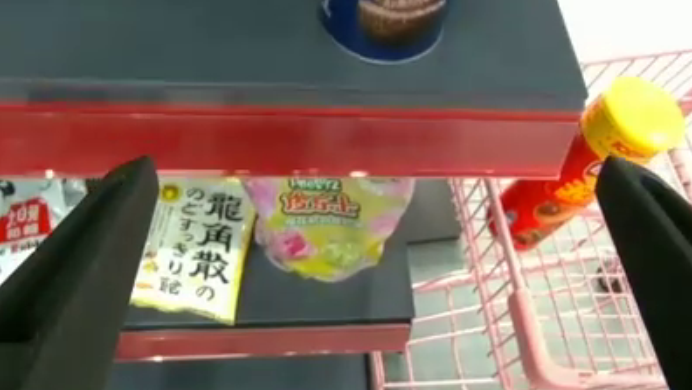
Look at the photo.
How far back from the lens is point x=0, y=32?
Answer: about 27.7 cm
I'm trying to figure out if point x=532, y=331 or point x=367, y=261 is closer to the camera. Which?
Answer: point x=532, y=331
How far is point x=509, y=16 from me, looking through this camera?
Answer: about 31.9 cm
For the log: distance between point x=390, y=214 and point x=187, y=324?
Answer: about 25.9 cm
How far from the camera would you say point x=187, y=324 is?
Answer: about 63.2 cm
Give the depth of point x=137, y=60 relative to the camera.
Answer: about 27.6 cm
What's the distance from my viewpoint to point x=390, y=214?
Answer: about 57.6 cm
